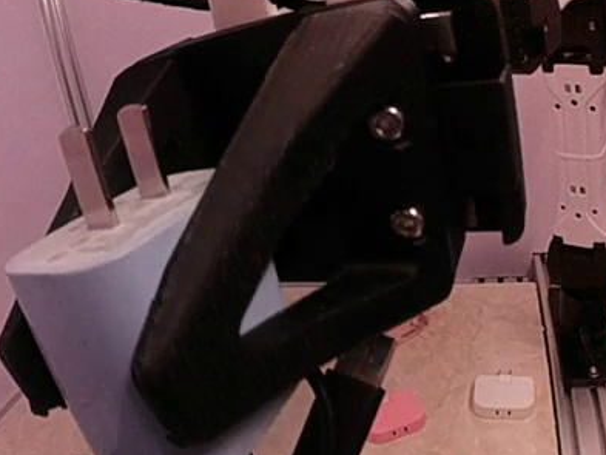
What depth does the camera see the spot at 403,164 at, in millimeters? 101 millimeters
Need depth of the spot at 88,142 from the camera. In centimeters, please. 7.2 centimeters
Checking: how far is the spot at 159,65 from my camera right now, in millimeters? 116 millimeters
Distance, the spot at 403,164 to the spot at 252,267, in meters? 0.041 meters
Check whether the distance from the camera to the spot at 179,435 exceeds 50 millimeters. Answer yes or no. yes
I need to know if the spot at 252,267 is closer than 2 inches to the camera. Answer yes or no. no
